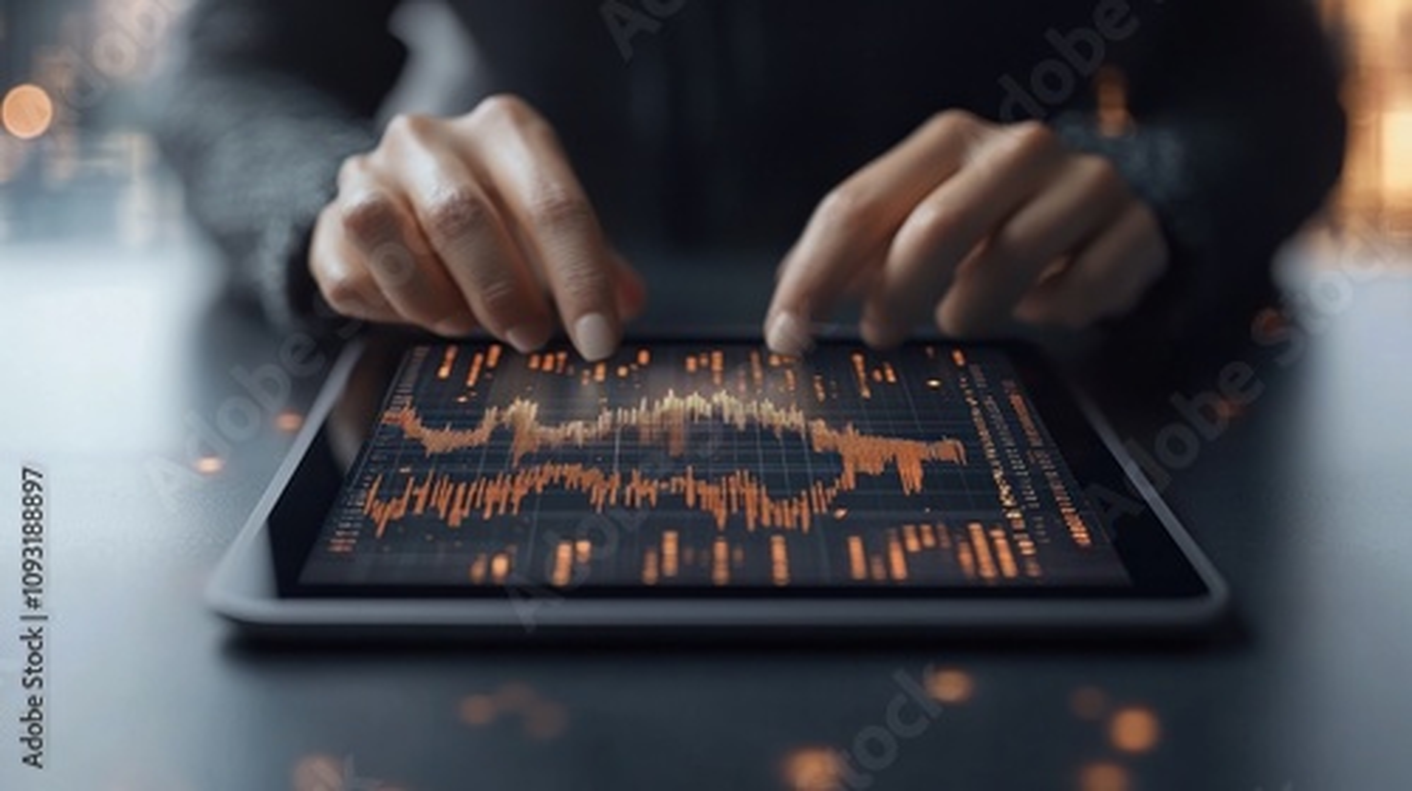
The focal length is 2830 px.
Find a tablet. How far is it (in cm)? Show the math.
Position in the image: (710, 501)
Edges: (261, 501), (1167, 509)
Size in the image = sqrt((1167 - 261)**2 + (509 - 501)**2) = 906 px
True size ~ 24.0 cm
Distance from the camera = focal length * true size / size in the image = 2830 * 24.0 / 906 = 75.0 cm
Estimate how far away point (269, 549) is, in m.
0.724
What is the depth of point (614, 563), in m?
0.713
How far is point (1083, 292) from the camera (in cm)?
93.1
